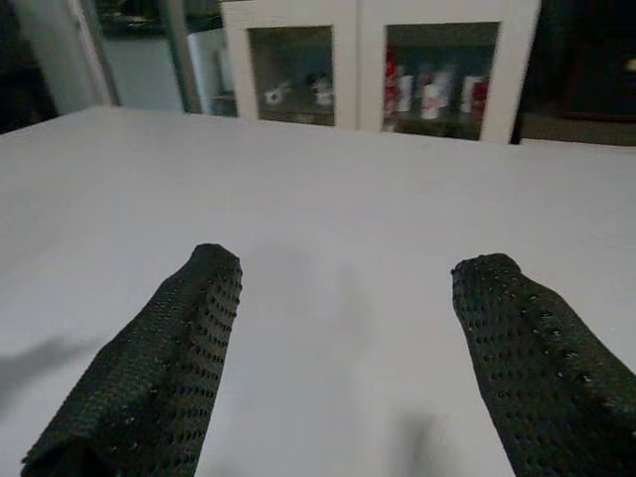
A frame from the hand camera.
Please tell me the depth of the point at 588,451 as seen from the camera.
5.7 cm.
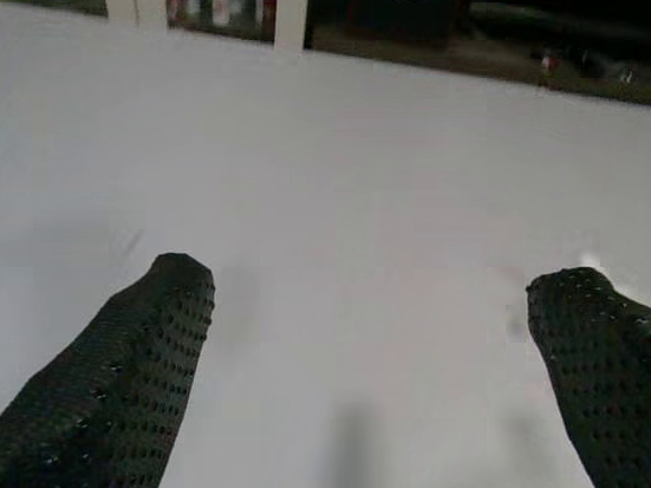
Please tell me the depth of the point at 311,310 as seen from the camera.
25.3 cm.
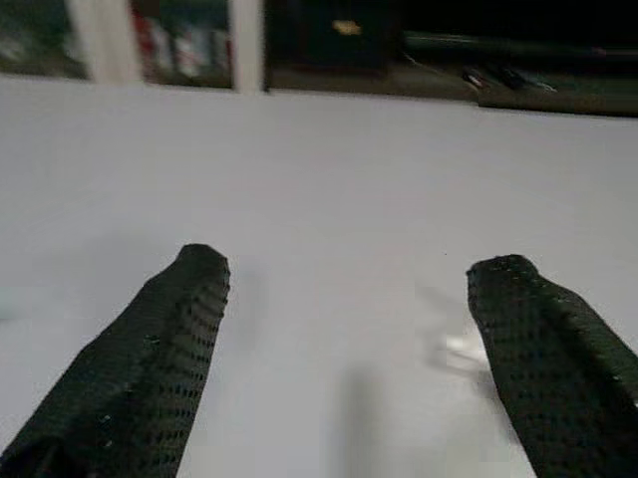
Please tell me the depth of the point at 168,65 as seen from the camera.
98.7 cm.
